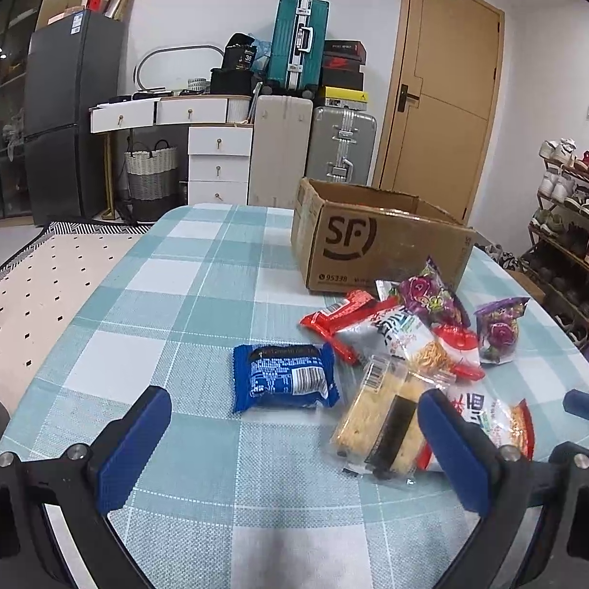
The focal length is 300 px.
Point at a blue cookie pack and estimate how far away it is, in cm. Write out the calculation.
Pixel: (296, 375)
Opposite edges: (234, 378), (333, 376)
Apparent span = sqrt((333 - 234)**2 + (378 - 376)**2) = 99 px
Actual span ~ 9.0 cm
Depth = focal length * actual span / apparent span = 300 * 9.0 / 99 = 27.3 cm
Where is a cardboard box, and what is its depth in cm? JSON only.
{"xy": [354, 235], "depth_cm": 36.9}
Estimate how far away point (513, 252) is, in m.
2.342
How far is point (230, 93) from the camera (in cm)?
165.4
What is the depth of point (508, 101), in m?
2.046
